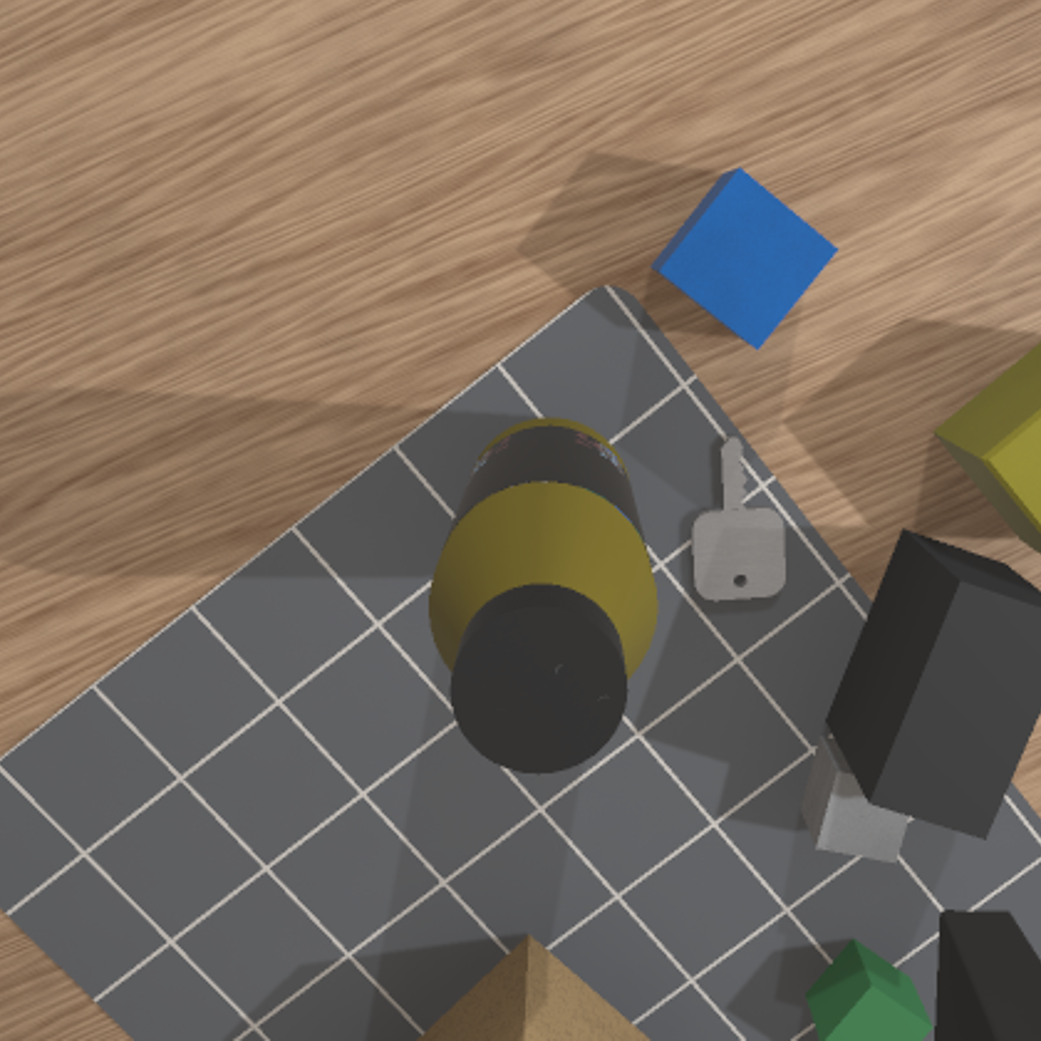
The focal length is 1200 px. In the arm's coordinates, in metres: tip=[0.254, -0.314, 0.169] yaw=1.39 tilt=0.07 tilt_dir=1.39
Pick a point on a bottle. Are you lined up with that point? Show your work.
Bottle: at (544, 596)
Going straight down, the gripper lands at: (485, 675)
Gap right in the picture: about 0.010 m
Gap up in the picture: about 0.012 m
Picture right, in the arm's axes = (cos(yaw), sin(yaw)) = (cos(1.39), sin(1.39)) = (0.180, 0.984)
Picture up, in the arm's axes = (-sin(yaw), cos(yaw)) = (-0.984, 0.180)
Move = gap right * picture right + gap up * picture up = 0.010 * (0.180, 0.984) + 0.012 * (-0.984, 0.180) = (-0.010, 0.012) m
Target = tip + move = (0.254, -0.314) + (-0.010, 0.012) = (0.244, -0.302) m
Distance to move = sqrt((-0.010)^2 + 0.012^2) = 0.016 m
Lined up (within 0.02 m)? 0.016 < 0.02, so yes
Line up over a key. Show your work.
Key: at (737, 539)
Going straight down, the gripper lands at: (485, 675)
Gap right in the picture: about 0.064 m
Gap up in the picture: about -0.015 m, ignoring height (the point only appears above the landing spot because of the viewpoint)
Picture right, in the arm's axes = (cos(yaw), sin(yaw)) = (cos(1.39), sin(1.39)) = (0.180, 0.984)
Picture up, in the arm's axes = (-sin(yaw), cos(yaw)) = (-0.984, 0.180)
Move = gap right * picture right + gap up * picture up = 0.064 * (0.180, 0.984) + (-0.015) * (-0.984, 0.180) = (0.026, 0.060) m
Target = tip + move = (0.254, -0.314) + (0.026, 0.060) = (0.280, -0.254) m
Distance to move = sqrt(0.026^2 + 0.060^2) = 0.065 m
Already lined up (within 0.02 m)? 0.065 >= 0.02, so no
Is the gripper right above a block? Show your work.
Block: at (744, 256)
Going straight down, the gripper lands at: (485, 675)
Gap right in the picture: about 0.060 m
Gap up in the picture: about 0.067 m
Picture right, in the arm's axes = (cos(yaw), sin(yaw)) = (cos(1.39), sin(1.39)) = (0.180, 0.984)
Picture up, in the arm's axes = (-sin(yaw), cos(yaw)) = (-0.984, 0.180)
Move = gap right * picture right + gap up * picture up = 0.060 * (0.180, 0.984) + 0.067 * (-0.984, 0.180) = (-0.055, 0.071) m
Target = tip + move = (0.254, -0.314) + (-0.055, 0.071) = (0.199, -0.243) m
Distance to move = sqrt((-0.055)^2 + 0.071^2) = 0.090 m
Lined up (within 0.02 m)? 0.090 >= 0.02, so no
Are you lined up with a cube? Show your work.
Cube: at (866, 1000)
Going straight down, the gripper lands at: (485, 675)
Gap right in the picture: about 0.101 m
Gap up in the picture: about -0.150 m
Picture right, in the arm's axes = (cos(yaw), sin(yaw)) = (cos(1.39), sin(1.39)) = (0.180, 0.984)
Picture up, in the arm's axes = (-sin(yaw), cos(yaw)) = (-0.984, 0.180)
Move = gap right * picture right + gap up * picture up = 0.101 * (0.180, 0.984) + (-0.150) * (-0.984, 0.180) = (0.166, 0.072) m
Target = tip + move = (0.254, -0.314) + (0.166, 0.072) = (0.420, -0.242) m
Distance to move = sqrt(0.166^2 + 0.072^2) = 0.181 m
Lined up (within 0.02 m)? 0.181 >= 0.02, so no
